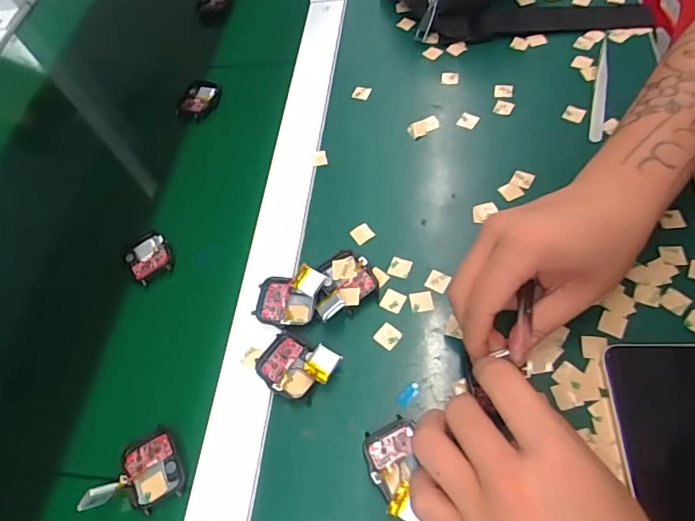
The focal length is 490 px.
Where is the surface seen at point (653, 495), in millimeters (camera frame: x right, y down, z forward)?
(274, 210, 435)

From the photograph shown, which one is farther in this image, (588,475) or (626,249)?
(626,249)

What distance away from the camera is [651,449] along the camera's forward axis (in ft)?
1.515

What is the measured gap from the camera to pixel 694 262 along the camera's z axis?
340 millimetres

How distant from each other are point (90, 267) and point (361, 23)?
0.824m

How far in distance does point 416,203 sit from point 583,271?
5.91 inches

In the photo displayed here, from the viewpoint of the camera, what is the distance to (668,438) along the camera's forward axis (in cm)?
46.5

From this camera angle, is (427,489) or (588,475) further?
(427,489)

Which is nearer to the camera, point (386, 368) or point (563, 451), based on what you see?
point (563, 451)

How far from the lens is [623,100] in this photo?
460 mm

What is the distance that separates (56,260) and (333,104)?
32.44 inches

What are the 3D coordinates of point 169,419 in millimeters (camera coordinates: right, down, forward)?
(-121, 108, 332)

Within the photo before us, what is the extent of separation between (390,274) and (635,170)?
0.171 metres

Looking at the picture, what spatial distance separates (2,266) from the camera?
0.954m

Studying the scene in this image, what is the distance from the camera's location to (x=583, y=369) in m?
0.312

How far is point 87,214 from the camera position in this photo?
105.8cm

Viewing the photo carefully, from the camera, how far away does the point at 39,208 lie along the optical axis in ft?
3.281

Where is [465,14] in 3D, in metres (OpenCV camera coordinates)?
(0.119, -0.248, 0.490)

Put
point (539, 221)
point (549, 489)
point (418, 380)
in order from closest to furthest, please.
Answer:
point (549, 489) < point (539, 221) < point (418, 380)

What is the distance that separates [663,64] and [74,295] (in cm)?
107.2

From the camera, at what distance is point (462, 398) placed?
26.1cm

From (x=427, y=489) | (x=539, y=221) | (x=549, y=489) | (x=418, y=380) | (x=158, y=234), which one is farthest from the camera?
(x=158, y=234)

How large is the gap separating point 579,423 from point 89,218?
41.54 inches
